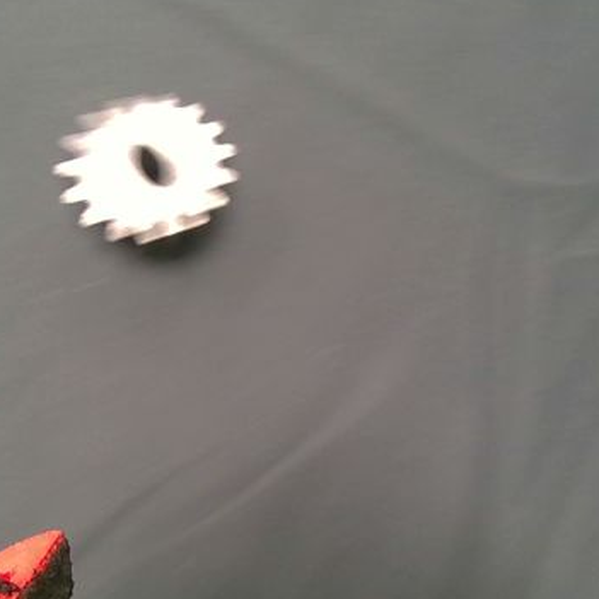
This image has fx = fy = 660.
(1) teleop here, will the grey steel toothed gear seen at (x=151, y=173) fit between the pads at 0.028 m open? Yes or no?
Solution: no
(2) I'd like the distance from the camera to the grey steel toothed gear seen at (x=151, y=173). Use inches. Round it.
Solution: 8
